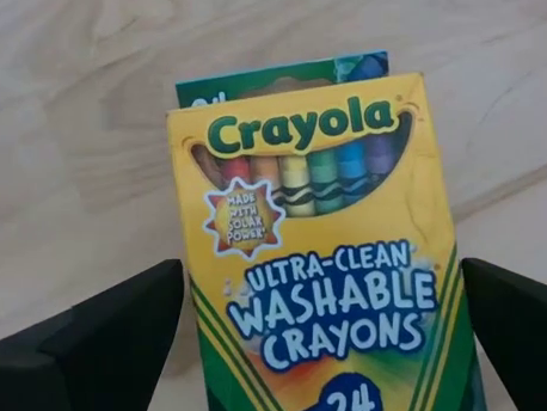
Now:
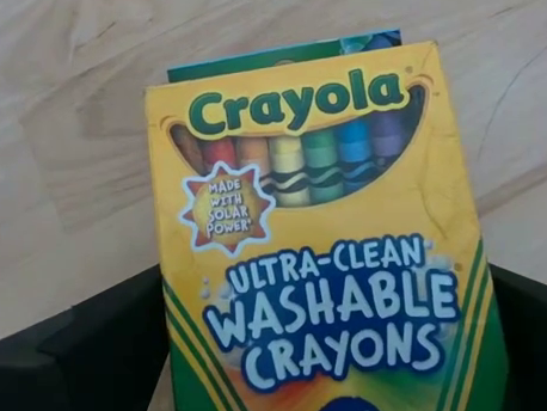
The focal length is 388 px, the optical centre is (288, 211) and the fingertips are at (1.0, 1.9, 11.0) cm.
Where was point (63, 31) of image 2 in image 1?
[86, 23]
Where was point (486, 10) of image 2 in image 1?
[477, 37]
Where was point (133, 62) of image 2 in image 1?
[154, 59]
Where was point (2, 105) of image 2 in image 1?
[27, 91]
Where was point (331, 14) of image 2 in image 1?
[338, 29]
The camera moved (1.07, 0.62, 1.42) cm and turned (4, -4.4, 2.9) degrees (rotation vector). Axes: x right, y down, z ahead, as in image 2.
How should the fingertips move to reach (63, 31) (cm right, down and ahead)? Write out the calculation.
In image 1: (86, 23)
Lens distortion: small
With the camera's turn undone = (86, 23) rotated by (-4, 4.4, -2.9) degrees = (120, 70)
Disparity in x = 120 - 63 = 57 px
Pixels from centre = 120 - 288 = -168 px
Depth = (focal length * move right - pixels from centre * move ahead) / disparity = (388 * 1.07 - (-168) * 1.42) / 57 = (415.16 - (-238.56)) / 57 = 653.72 / 57 = 11.5 cm
Right of the camera = (x - centre x) * depth / focal length = (63 - 288) * 11.5 / 388 = -6.7 cm
Down from the camera = (y - centre y) * depth / focal length = (31 - 211) * 11.5 / 388 = -5.3 cm
Offset = (right, down, depth) - fingertips = (-6.7, -5.3, 11.5) - (1.0, 1.9, 11.0) = (-7.7, -7.2, 0.5) cm
Is that point where the fingertips would close? no
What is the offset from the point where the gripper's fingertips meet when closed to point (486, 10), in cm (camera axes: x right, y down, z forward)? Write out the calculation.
In image 1: (477, 37)
Lens distortion: small
With the camera's turn undone = (477, 37) rotated by (-4, 4.4, -2.9) degrees = (500, 52)
Disparity in y = 52 - 10 = 42 px
Pixels from centre = 52 - 211 = -159 px
Depth = (focal length * move down - pixels from centre * move ahead) / disparity = (388 * 0.62 - (-159) * 1.42) / 42 = (240.56 - (-225.78)) / 42 = 466.34 / 42 = 11.1 cm
Right of the camera = (x - centre x) * depth / focal length = (486 - 288) * 11.1 / 388 = 5.7 cm
Down from the camera = (y - centre y) * depth / focal length = (10 - 211) * 11.1 / 388 = -5.8 cm
Offset = (right, down, depth) - fingertips = (5.7, -5.8, 11.1) - (1.0, 1.9, 11.0) = (4.7, -7.7, 0.1) cm
Is that point where the fingertips would close? no
